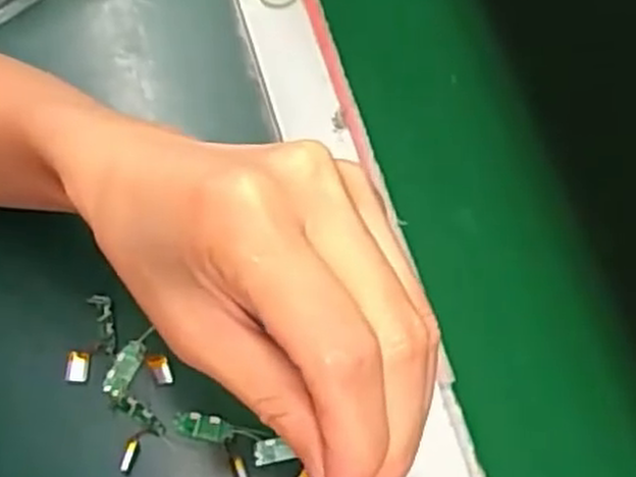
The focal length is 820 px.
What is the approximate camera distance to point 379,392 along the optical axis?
177 mm

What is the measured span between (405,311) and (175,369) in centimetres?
24.0

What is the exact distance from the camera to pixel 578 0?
42.22 inches

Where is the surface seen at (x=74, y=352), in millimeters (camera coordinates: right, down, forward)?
(-124, 58, 413)

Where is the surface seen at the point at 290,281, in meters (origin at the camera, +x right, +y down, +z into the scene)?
(-0.006, 0.009, 0.179)

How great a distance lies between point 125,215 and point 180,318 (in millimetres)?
35

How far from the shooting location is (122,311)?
0.418 m

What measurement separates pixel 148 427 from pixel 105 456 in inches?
0.95

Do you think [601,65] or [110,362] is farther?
[601,65]

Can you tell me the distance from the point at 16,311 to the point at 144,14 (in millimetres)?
205

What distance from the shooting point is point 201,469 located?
0.397m

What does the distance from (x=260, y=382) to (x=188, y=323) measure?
25 mm

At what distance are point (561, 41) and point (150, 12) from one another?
72.5cm

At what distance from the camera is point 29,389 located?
407 mm

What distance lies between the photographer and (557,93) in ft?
3.520

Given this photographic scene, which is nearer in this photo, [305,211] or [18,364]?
[305,211]

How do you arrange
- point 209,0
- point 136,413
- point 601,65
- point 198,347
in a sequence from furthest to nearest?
point 601,65 > point 209,0 > point 136,413 > point 198,347

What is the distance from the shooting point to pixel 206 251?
19.2 centimetres

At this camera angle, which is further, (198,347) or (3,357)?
(3,357)

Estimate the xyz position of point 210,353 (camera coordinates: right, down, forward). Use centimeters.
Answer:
(-2.8, 3.0, 21.0)

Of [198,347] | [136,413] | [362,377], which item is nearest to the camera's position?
[362,377]

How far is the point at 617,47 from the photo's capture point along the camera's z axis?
1.058 metres

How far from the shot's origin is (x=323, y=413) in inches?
7.08
